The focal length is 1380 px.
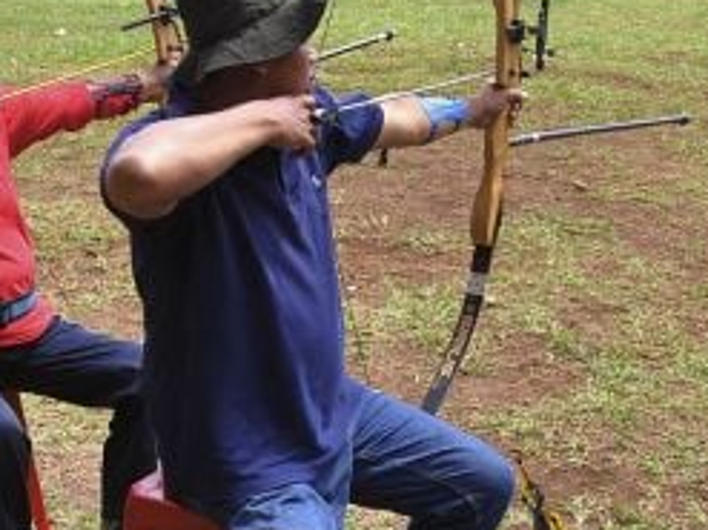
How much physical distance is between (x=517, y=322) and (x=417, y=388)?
63 cm

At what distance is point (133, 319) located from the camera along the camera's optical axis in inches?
197

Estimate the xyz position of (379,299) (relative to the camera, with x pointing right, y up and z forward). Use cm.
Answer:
(10, -13, 520)

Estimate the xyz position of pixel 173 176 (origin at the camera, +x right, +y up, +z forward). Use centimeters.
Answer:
(-26, 13, 199)

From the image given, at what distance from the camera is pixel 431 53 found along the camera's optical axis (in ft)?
37.8

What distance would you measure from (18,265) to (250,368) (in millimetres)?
942

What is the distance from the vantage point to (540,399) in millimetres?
4182

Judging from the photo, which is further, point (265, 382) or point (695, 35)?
point (695, 35)

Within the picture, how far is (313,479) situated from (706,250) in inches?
151

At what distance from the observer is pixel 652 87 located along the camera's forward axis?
31.8 ft

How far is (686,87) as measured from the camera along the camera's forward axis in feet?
31.8

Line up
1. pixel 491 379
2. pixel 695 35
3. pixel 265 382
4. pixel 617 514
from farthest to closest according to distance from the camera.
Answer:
pixel 695 35 → pixel 491 379 → pixel 617 514 → pixel 265 382

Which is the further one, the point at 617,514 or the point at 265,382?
the point at 617,514

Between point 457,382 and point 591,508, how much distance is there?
91 cm

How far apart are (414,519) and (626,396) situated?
1.76 meters

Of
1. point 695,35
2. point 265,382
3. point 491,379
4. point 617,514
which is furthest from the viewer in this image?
point 695,35

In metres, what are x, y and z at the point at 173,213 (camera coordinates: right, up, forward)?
(-0.28, 0.08, 2.14)

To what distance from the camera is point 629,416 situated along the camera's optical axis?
404 centimetres

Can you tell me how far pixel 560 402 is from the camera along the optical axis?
4149mm

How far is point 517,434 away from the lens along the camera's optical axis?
394 cm

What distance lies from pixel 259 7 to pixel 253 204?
0.31m

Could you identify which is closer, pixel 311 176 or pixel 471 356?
pixel 311 176

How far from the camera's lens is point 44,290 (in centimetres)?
534
